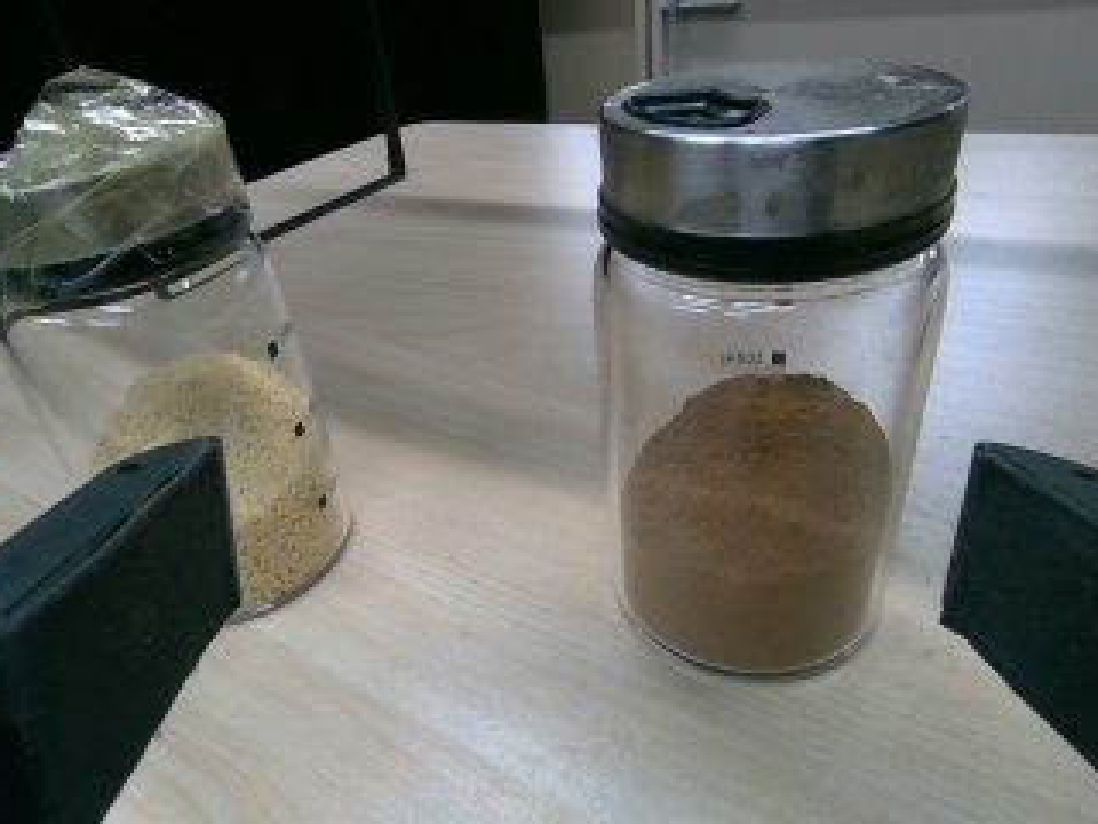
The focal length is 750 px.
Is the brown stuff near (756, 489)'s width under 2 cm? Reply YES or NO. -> NO.
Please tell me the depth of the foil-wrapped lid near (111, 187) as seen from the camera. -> Estimated at 13.2 cm.
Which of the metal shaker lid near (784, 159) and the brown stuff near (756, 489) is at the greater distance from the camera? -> The brown stuff is further away.
